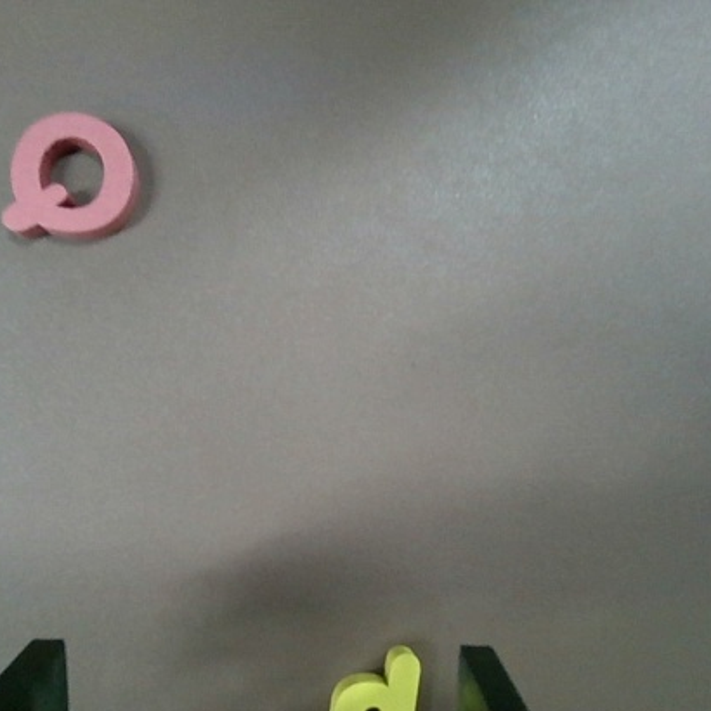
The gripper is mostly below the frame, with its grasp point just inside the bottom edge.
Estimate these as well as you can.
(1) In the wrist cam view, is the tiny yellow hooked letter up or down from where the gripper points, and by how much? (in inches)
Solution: 0.7 down
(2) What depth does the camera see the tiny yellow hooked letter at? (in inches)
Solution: 7.3
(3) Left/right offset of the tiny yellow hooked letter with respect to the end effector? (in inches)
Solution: 1.4 right
